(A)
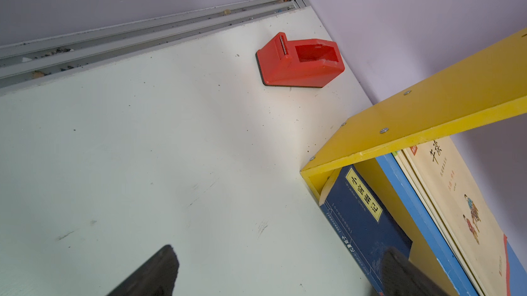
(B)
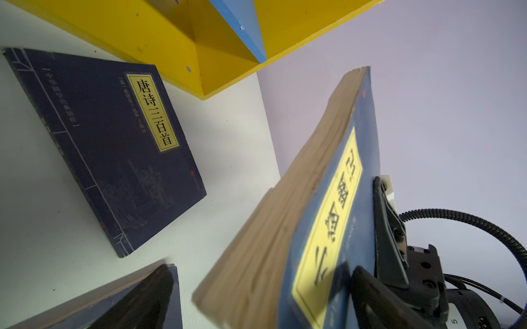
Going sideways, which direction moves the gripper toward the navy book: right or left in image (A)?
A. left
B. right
B
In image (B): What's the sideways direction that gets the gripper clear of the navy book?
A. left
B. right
B
